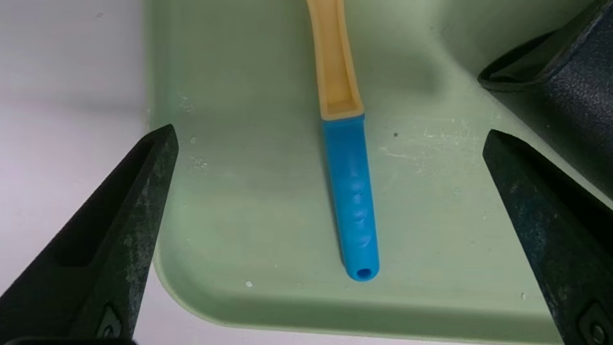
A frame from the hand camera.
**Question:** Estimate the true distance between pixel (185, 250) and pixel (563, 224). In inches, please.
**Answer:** roughly 5.3 in

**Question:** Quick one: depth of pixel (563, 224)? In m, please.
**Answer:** roughly 0.085 m

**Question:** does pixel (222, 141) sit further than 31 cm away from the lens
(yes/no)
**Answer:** no

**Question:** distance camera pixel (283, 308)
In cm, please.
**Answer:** roughly 18.4 cm

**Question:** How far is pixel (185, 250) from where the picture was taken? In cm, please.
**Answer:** roughly 17.1 cm

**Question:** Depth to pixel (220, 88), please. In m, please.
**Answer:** roughly 0.146 m

